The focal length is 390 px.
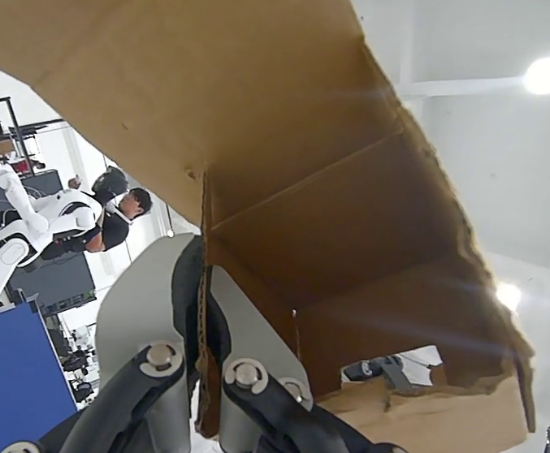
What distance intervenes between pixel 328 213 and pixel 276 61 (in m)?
0.064

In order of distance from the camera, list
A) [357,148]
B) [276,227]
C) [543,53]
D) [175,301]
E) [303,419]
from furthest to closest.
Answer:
[543,53]
[276,227]
[357,148]
[175,301]
[303,419]

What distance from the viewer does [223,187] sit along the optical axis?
0.144 metres

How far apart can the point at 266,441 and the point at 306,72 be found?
0.094m

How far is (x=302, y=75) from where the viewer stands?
0.114 m

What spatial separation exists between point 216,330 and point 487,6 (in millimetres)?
5014

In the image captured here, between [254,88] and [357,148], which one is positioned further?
[357,148]

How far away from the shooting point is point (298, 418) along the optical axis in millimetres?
75

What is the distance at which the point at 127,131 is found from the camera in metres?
0.124

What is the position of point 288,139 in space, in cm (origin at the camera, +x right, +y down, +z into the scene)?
(0.4, -2.8, 13.1)

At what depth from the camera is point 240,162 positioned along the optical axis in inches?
5.38

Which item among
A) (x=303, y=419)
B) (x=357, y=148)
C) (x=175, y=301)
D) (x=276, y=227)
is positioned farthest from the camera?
(x=276, y=227)

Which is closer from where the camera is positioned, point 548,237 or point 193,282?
point 193,282

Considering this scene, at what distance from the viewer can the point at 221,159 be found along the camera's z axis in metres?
0.135

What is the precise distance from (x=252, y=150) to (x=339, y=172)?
3.2 cm

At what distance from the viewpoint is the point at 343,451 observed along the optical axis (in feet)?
0.231

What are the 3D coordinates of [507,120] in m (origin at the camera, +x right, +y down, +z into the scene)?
(2.229, -1.016, 4.253)

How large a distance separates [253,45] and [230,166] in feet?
0.137

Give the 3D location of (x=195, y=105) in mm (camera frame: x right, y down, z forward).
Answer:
(-24, -36, 118)

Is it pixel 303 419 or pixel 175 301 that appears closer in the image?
pixel 303 419

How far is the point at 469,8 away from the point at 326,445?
510.9 centimetres

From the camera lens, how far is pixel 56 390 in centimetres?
85.6

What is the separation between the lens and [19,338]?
84.3 cm
